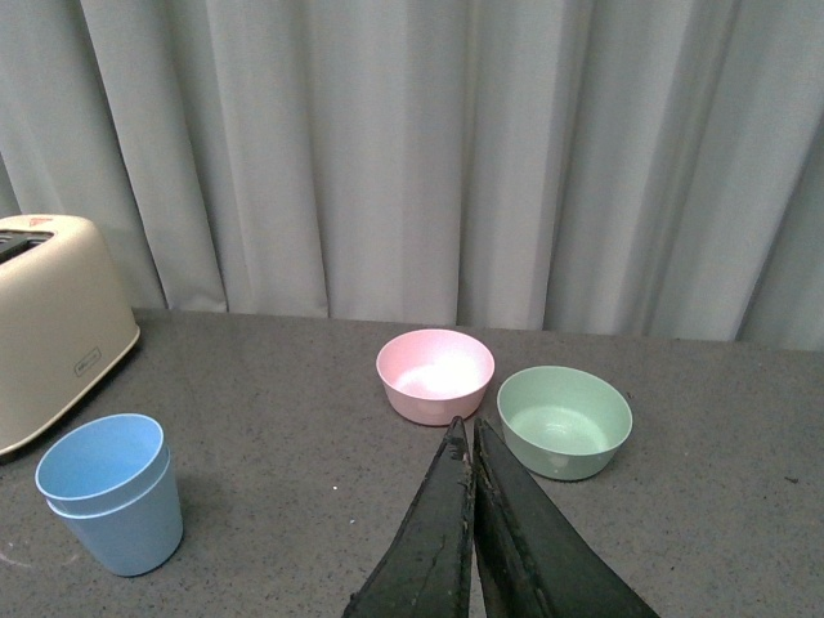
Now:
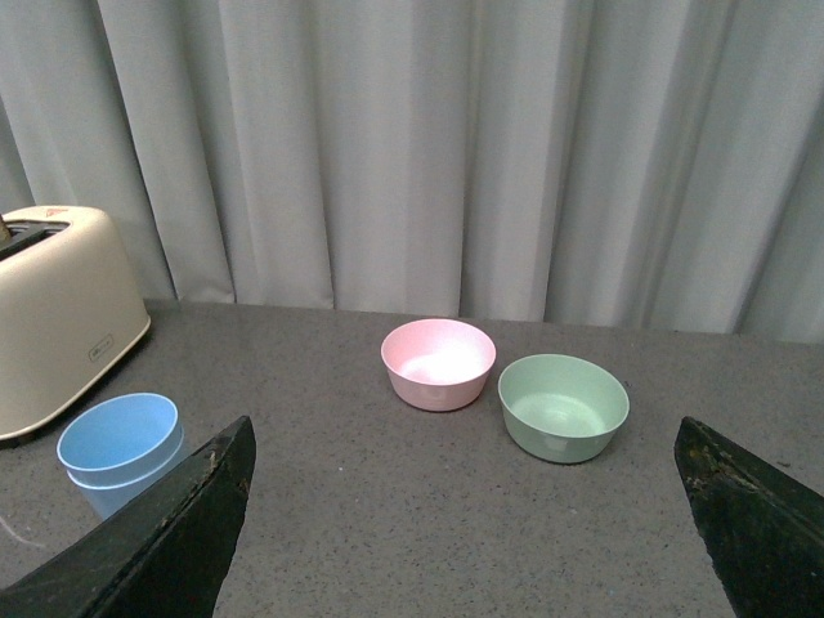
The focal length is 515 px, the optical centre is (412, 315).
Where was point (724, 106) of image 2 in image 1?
[727, 109]
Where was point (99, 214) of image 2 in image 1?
[85, 223]
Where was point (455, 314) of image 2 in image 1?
[452, 322]
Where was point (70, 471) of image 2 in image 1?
[49, 500]
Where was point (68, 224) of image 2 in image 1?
[53, 234]
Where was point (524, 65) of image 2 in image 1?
[522, 68]
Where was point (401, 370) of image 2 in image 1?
[396, 383]
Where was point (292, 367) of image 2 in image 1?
[286, 379]
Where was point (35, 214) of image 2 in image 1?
[18, 223]
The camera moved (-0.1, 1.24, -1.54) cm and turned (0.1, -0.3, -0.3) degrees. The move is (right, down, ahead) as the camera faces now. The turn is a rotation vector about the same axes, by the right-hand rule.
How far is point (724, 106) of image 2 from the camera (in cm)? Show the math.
Match in image 1: (727, 109)
Lens distortion: small
Without the rotation = (727, 109) rotated by (-0.1, 0.3, 0.3) degrees = (732, 111)
Disparity in x = 732 - 724 = 8 px, too small to triangulate
Depth ~ 56.6 cm
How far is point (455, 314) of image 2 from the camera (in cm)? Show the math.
Match in image 1: (452, 322)
Lens distortion: small
Without the rotation = (452, 322) rotated by (-0.1, 0.3, 0.3) degrees = (455, 323)
Disparity in y = 323 - 314 = 9 px, too small to triangulate
Depth ~ 70.8 cm
